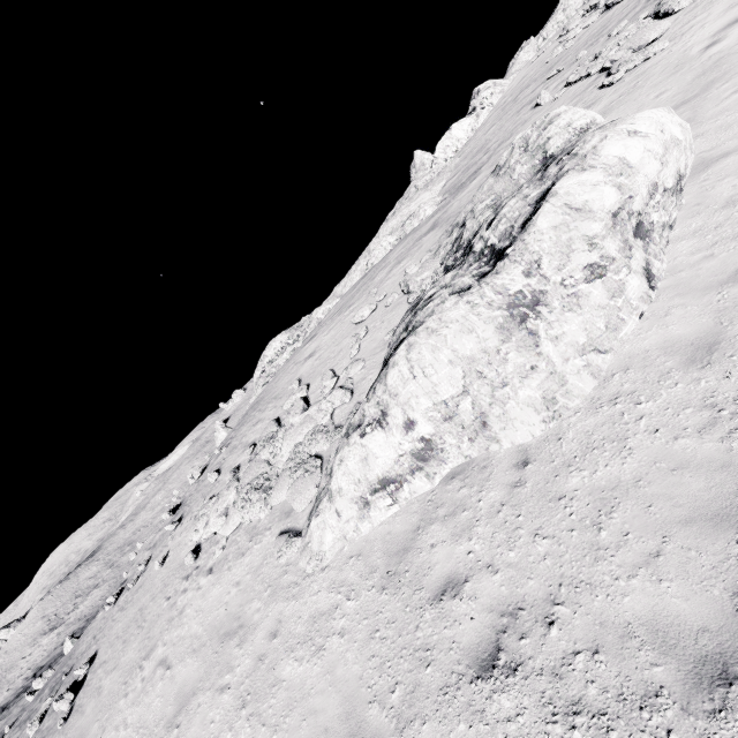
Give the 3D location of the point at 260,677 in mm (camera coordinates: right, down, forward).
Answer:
(-1995, 5646, 6754)

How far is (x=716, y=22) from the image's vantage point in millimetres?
12383

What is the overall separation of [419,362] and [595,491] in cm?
355

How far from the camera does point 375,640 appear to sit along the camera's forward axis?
575 cm

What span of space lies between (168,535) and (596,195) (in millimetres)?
18210

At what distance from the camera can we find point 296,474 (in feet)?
33.5

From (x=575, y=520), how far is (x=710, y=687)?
6.35ft

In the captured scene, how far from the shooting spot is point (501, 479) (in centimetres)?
625

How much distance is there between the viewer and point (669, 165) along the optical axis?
21.7 ft

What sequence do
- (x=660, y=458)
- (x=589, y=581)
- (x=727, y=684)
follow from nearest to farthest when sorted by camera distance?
(x=727, y=684) → (x=589, y=581) → (x=660, y=458)

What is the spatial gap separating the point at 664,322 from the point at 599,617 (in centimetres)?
485

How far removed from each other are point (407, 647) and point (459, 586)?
1128 mm

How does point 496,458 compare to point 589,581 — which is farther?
point 496,458

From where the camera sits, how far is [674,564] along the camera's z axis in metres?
4.01

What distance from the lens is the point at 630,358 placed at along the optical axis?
20.5ft

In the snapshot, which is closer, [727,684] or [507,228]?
[727,684]

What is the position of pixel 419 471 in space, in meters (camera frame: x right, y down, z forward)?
(0.99, 2.02, 7.29)

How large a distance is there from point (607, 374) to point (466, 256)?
4.45 m

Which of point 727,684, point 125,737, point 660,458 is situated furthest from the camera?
point 125,737

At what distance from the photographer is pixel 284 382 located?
18219 mm

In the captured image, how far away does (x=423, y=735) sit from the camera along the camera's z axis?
14.5 ft

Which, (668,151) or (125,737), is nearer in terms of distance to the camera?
(668,151)

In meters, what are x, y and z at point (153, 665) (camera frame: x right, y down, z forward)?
(-5.38, 7.43, 9.23)
